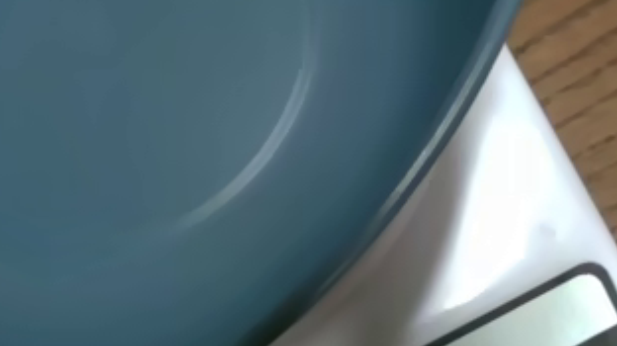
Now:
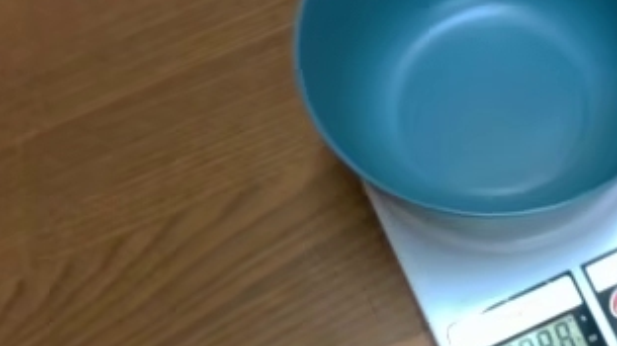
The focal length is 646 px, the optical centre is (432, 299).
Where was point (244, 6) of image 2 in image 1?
out of view
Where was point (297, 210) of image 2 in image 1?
out of view
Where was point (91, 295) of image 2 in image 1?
out of view
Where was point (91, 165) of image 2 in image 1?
out of view
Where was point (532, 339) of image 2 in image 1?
out of view
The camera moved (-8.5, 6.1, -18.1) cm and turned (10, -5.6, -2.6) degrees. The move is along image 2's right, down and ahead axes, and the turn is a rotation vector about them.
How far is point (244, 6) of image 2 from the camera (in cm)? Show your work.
Match in image 1: out of view, so can't triangulate
Depth by eye ≈ 40.1 cm
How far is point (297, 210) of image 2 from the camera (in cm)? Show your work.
Match in image 1: out of view, so can't triangulate
Depth by eye ≈ 36.0 cm
